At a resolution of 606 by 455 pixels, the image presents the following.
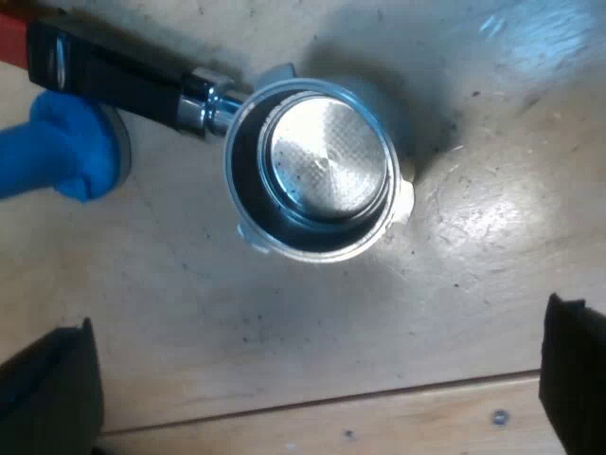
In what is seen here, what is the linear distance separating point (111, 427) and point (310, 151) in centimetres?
23.4

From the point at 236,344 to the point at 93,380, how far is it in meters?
0.176

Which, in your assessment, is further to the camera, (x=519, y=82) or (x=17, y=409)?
(x=519, y=82)

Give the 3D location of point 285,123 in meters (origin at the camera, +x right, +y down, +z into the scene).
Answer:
(-0.009, -0.038, 0.193)

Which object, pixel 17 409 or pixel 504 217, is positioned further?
pixel 504 217

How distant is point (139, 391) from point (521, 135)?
0.241m

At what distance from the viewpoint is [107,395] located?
0.334 m

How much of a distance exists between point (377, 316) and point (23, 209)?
0.654ft

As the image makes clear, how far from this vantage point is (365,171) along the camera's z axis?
19.2cm

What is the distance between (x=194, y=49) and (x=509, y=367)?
0.172 metres

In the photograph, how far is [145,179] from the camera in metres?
0.264

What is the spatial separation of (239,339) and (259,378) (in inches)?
0.84

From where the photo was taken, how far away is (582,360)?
94 millimetres

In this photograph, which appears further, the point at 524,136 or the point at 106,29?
the point at 106,29

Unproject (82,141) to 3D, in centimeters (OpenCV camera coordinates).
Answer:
(-9.7, -4.1, 24.8)

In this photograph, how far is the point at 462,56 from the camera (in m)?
0.187

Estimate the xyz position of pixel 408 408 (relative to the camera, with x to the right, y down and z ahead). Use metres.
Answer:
(0.041, 0.071, 0.244)

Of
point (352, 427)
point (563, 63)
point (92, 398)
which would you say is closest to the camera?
point (92, 398)

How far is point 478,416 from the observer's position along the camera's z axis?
23.0cm

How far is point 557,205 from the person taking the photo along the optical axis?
0.190m

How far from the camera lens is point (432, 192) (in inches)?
8.16

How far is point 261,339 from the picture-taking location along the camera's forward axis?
0.878ft

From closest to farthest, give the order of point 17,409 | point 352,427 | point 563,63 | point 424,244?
point 17,409 → point 563,63 → point 424,244 → point 352,427
